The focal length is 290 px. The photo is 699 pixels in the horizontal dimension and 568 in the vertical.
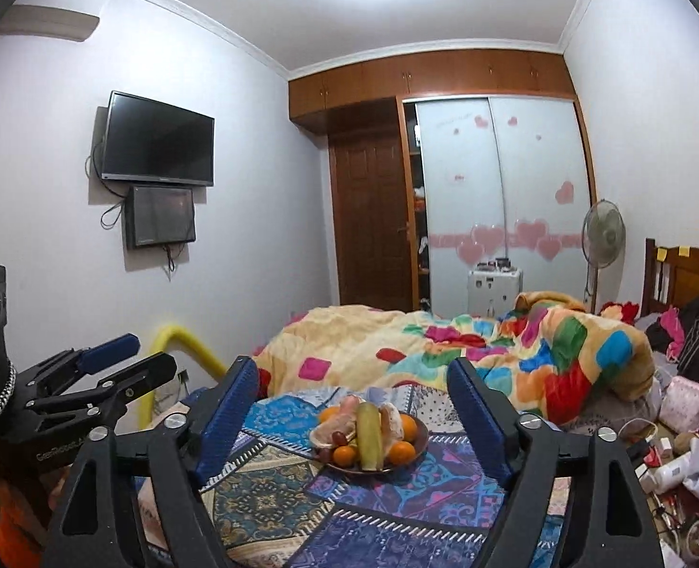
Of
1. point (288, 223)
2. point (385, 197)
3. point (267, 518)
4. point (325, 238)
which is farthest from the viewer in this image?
point (325, 238)

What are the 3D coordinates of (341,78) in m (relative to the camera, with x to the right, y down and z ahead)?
(-0.073, -1.809, 2.144)

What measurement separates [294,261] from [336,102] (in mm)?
1462

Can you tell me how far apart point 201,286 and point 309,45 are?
2.07 m

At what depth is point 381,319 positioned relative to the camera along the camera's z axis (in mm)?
1203

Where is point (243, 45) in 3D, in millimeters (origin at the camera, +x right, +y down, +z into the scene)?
(-828, -1857, 1623)

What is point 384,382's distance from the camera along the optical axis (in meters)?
0.71

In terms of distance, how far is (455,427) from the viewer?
45.2 centimetres

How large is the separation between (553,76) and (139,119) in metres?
2.84

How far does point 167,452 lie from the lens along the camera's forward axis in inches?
2.58

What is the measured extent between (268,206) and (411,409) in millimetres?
1944

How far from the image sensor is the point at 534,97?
5.356 ft

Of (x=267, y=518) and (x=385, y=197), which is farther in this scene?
(x=385, y=197)

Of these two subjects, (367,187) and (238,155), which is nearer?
(238,155)

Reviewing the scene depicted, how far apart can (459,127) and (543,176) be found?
2.450 ft

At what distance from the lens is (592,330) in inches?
21.66

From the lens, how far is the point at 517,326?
1.08m

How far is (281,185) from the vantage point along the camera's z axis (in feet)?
7.60

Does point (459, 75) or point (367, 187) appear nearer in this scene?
point (459, 75)

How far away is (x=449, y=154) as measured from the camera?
2.02 meters

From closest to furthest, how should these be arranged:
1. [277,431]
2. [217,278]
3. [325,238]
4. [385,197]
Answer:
1. [277,431]
2. [217,278]
3. [385,197]
4. [325,238]

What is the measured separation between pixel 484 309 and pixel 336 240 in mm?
1794

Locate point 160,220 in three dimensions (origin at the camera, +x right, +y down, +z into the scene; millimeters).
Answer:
(-898, -303, 1175)
